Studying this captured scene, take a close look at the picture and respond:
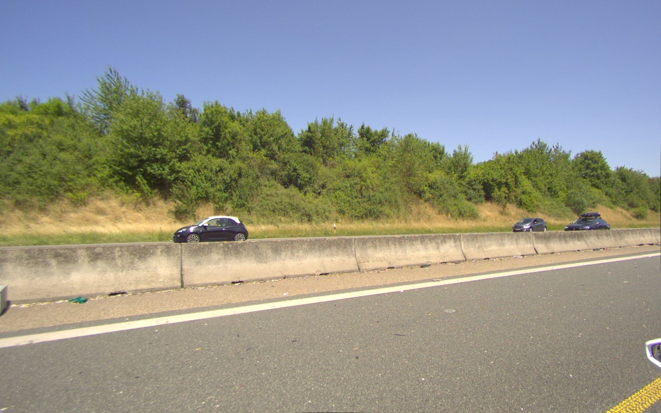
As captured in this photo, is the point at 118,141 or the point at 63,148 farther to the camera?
the point at 118,141

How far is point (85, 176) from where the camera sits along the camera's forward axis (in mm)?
23863

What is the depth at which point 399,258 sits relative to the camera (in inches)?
359

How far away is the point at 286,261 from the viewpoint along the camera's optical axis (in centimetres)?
749

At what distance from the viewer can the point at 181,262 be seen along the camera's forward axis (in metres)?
6.36

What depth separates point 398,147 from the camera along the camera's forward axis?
42.1 meters

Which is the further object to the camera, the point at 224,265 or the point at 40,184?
the point at 40,184

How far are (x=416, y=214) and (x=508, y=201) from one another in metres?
23.4

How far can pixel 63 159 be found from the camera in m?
24.1

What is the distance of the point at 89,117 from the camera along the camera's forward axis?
3191 centimetres

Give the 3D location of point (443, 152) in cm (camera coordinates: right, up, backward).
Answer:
(1891, 928, -5812)

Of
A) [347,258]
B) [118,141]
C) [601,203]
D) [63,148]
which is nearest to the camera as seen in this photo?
[347,258]

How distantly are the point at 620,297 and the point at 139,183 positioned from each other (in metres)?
28.0

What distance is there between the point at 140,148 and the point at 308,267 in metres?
23.8

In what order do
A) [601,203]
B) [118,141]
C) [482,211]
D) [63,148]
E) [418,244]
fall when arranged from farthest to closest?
[601,203], [482,211], [118,141], [63,148], [418,244]

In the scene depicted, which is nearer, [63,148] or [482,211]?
[63,148]

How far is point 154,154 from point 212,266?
77.7ft

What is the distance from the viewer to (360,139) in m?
49.0

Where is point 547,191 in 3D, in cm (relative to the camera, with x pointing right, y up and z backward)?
(3882, 307, -6124)

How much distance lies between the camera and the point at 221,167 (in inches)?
1203

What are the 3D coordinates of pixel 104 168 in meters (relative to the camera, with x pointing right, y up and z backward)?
(-17.29, 2.96, -25.70)

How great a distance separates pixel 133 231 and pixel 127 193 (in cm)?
558

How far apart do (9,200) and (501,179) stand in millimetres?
55966
